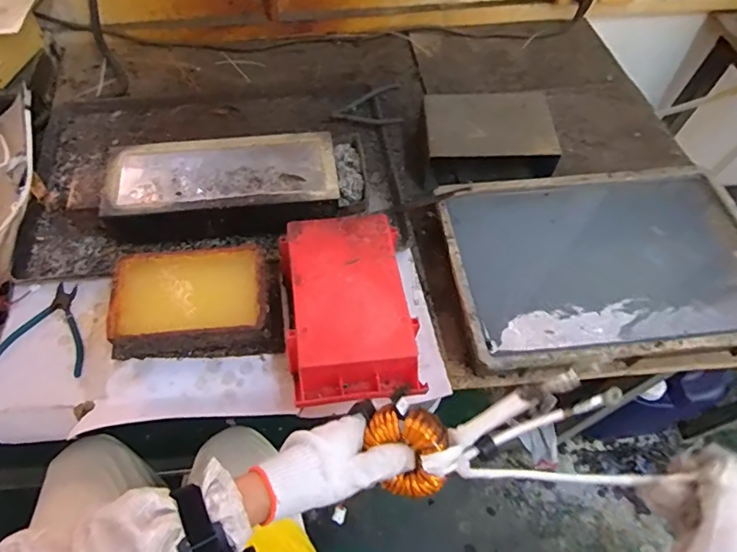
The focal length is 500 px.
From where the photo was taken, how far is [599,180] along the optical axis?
805 mm

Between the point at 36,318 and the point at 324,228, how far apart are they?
0.433 m

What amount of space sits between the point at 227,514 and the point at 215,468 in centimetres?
3.7

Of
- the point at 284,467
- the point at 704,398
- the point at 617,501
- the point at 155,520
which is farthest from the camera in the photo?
the point at 617,501

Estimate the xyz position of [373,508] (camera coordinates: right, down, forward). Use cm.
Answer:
(0.9, 58.7, 126.1)

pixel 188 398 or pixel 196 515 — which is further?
pixel 188 398

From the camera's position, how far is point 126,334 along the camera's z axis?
59.7 centimetres

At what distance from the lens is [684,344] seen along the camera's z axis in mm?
653

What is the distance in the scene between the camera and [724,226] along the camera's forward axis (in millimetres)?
776

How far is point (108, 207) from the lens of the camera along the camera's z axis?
676 mm

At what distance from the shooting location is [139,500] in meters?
0.363

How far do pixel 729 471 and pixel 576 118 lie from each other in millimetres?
764

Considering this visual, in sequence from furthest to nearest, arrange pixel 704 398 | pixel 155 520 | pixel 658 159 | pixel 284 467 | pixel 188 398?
pixel 704 398, pixel 658 159, pixel 188 398, pixel 284 467, pixel 155 520

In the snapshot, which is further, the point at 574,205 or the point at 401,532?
the point at 401,532

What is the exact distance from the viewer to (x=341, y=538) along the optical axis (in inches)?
48.44

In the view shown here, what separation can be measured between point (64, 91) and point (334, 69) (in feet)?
1.812

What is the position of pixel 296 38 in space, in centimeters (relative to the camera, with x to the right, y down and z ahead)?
(-15.7, -51.2, 106.4)

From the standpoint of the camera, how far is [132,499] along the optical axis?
0.361m

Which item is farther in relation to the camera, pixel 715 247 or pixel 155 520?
pixel 715 247

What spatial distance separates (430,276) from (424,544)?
822mm

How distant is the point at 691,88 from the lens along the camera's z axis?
134.7 cm

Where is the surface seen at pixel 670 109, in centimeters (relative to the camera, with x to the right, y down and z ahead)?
(78.6, -44.0, 139.0)

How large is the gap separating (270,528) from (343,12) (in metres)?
0.982
